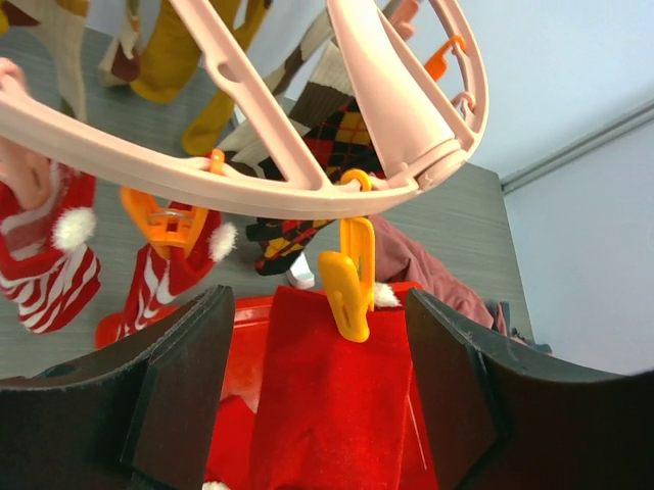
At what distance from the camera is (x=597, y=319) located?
0.777 meters

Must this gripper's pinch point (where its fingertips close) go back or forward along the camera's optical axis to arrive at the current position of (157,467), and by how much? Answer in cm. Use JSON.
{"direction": "back", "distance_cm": 6.7}

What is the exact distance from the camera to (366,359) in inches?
7.63

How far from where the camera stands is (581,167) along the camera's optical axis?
2.794 ft

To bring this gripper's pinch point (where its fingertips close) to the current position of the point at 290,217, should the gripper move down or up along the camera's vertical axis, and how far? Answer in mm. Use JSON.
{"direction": "up", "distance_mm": 28}

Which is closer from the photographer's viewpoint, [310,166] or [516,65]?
[310,166]

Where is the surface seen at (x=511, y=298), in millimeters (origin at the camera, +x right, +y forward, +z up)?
(385, 838, -108)

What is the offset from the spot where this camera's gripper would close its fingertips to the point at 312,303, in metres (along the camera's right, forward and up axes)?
(-0.005, 0.053, -0.010)

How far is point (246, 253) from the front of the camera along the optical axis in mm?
568

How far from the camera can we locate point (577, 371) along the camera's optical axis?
0.237 ft

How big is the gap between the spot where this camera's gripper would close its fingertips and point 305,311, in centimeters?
5.6

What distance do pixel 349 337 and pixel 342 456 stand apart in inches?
2.27

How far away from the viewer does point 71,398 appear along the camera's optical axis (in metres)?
0.054

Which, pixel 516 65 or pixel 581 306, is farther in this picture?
pixel 581 306

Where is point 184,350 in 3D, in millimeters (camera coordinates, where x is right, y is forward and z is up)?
(-35, 97, -25)

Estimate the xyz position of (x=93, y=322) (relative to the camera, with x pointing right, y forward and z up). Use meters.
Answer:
(-0.262, 0.445, -0.084)

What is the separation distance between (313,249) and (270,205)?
0.496m

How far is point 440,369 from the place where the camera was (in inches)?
4.18

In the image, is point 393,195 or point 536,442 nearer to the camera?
point 536,442

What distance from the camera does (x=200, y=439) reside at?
0.110 metres

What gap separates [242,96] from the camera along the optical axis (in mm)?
143

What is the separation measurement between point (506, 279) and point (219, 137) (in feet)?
2.125

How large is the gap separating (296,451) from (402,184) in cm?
13.6

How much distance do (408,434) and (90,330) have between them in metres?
0.449

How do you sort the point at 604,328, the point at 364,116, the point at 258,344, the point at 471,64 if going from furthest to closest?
the point at 604,328 → the point at 258,344 → the point at 471,64 → the point at 364,116

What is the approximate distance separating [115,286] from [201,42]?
1.306 feet

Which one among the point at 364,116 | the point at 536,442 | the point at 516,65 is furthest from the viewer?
the point at 516,65
